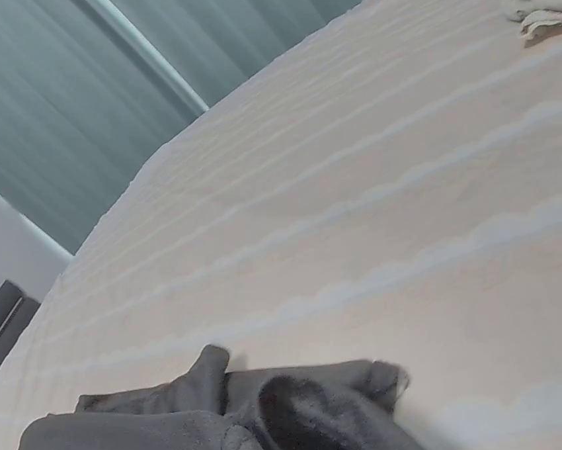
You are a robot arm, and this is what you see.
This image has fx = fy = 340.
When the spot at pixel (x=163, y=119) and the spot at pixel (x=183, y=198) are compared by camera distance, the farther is the spot at pixel (x=163, y=119).
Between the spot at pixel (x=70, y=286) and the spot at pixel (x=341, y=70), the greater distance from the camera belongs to the spot at pixel (x=70, y=286).
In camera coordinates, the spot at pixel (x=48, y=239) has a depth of 83.8 inches.
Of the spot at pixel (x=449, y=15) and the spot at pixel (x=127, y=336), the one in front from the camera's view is the spot at pixel (x=127, y=336).
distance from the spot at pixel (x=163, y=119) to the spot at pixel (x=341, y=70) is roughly 52.3 inches
